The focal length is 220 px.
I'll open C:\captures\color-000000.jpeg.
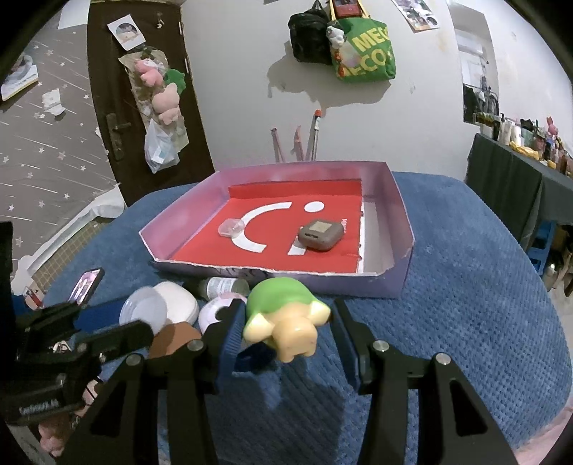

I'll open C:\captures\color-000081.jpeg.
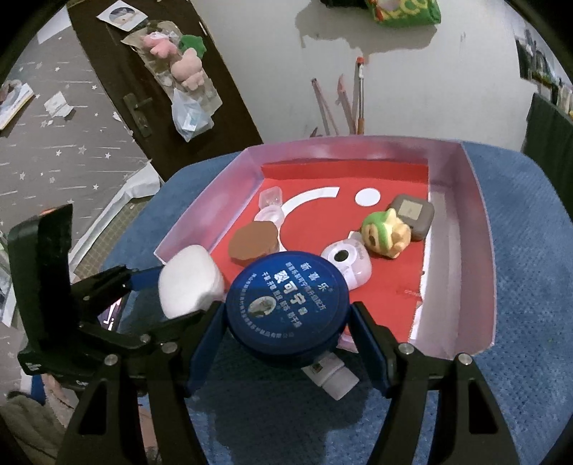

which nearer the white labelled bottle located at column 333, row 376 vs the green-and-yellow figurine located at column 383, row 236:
The white labelled bottle.
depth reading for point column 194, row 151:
105 cm.
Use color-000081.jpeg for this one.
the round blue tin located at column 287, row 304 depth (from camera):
11 cm.
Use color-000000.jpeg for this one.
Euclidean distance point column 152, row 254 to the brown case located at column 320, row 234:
23 cm.
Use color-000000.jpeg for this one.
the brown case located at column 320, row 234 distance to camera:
25 cm.
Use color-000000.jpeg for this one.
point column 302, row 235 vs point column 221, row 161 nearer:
Point column 302, row 235.
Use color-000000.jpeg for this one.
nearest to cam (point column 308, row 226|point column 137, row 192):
Point column 308, row 226.
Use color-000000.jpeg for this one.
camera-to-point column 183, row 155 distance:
122 cm.
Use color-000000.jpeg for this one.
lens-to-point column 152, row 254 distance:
27 cm.
